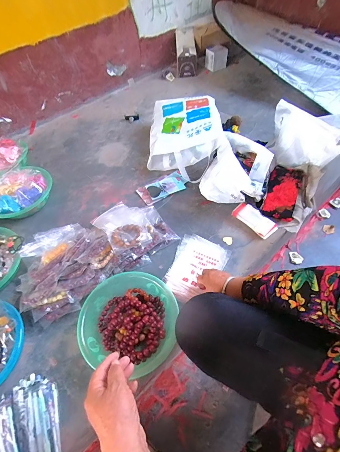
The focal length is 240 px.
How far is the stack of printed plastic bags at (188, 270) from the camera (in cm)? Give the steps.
Opposite edges: (211, 241), (177, 300)
Actual size ≈ 19.7 cm
Size in pixels = √((211 − 177)² + (300 − 241)²) = 68 px
Depth = focal length × actual size ÷ size in pixels = 240 × 19.7 ÷ 68 = 69.5 cm
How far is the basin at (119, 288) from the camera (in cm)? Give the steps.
Opposite edges: (130, 271), (130, 379)
Actual size ≈ 27.1 cm
Size in pixels = 379 − 271 = 108 px
Depth = focal length × actual size ÷ size in pixels = 240 × 27.1 ÷ 108 = 60.2 cm
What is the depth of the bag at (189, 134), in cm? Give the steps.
Opposite edges: (194, 96), (194, 182)
Actual size ≈ 34.4 cm
Size in pixels = 182 − 96 = 86 px
Depth = focal length × actual size ÷ size in pixels = 240 × 34.4 ÷ 86 = 96.0 cm
